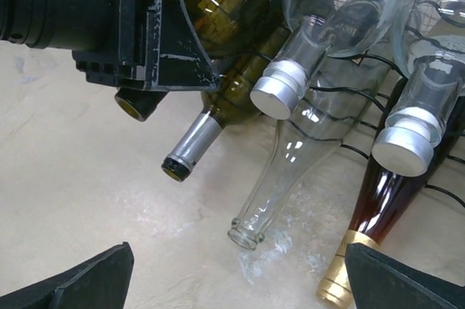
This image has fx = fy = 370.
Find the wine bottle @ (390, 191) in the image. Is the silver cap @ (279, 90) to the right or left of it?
Left.
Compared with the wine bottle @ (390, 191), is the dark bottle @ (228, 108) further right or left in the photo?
Left.
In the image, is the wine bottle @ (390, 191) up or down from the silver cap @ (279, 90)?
Down.
